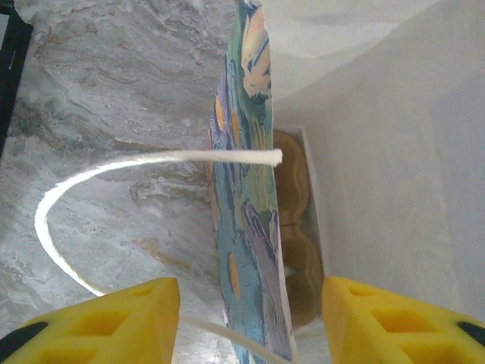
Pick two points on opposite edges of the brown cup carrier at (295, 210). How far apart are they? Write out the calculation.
Actual span: about 21.8 cm
Endpoints: (285, 133), (310, 321)
Span in pixels = sqrt((310 - 285)^2 + (321 - 133)^2) = 190 px
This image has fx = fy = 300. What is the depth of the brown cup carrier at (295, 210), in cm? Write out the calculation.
Depth = focal length * actual span / span in pixels = 300 * 21.8 / 190 = 34.4 cm
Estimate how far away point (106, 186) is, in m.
0.34
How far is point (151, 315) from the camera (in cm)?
7.0
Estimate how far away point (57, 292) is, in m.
0.32
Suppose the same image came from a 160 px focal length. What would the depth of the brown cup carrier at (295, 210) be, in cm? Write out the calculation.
Depth = focal length * actual span / span in pixels = 160 * 21.8 / 190 = 18.4 cm
